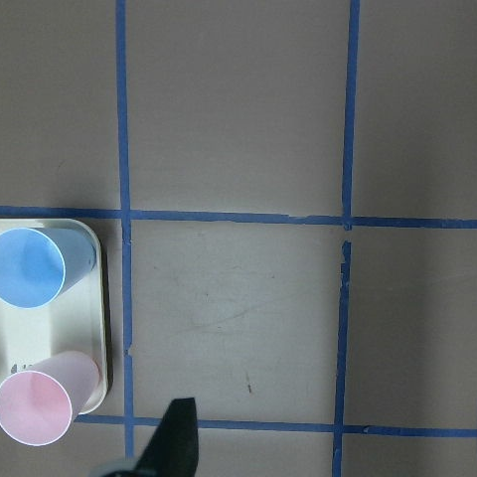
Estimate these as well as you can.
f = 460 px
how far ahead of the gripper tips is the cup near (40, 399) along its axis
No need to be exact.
12 in
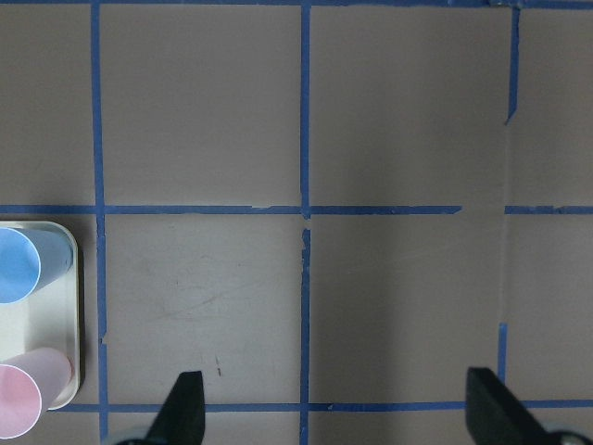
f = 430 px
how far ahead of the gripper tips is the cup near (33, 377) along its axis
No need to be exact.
10 in
